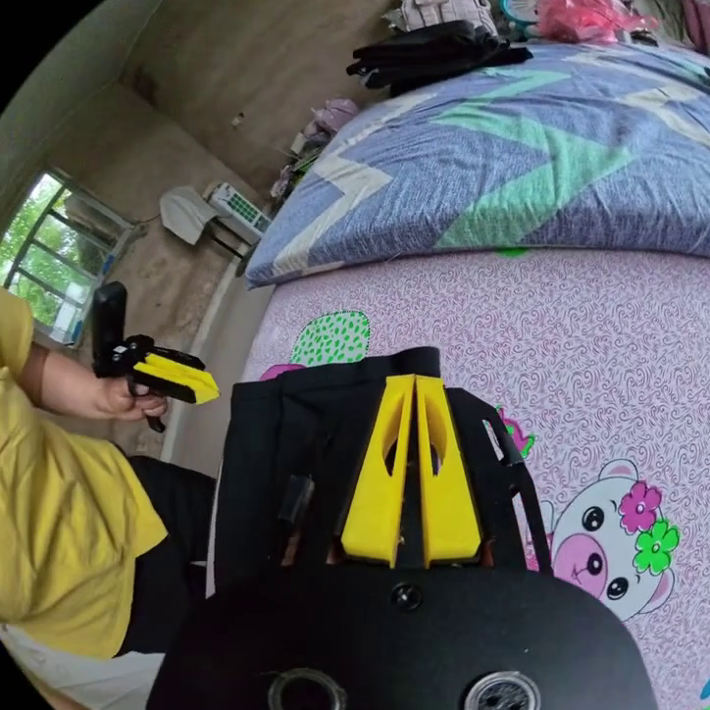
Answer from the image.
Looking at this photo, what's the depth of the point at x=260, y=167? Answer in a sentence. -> The point at x=260, y=167 sits 2392 millimeters from the camera.
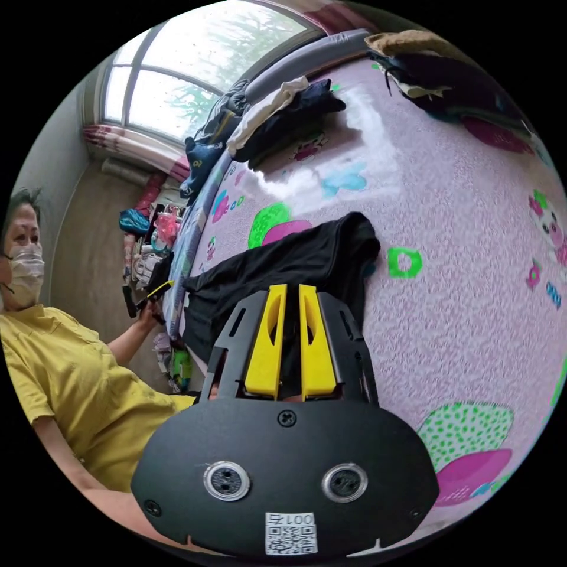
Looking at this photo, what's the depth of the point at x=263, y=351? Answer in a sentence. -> The point at x=263, y=351 sits 73 millimeters from the camera.
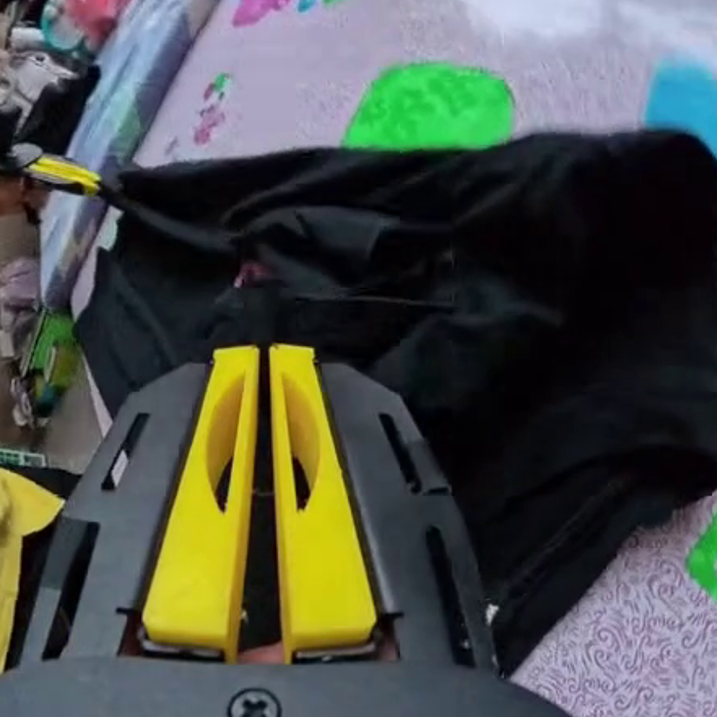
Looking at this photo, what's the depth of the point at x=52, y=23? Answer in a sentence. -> The point at x=52, y=23 sits 1125 millimeters from the camera.
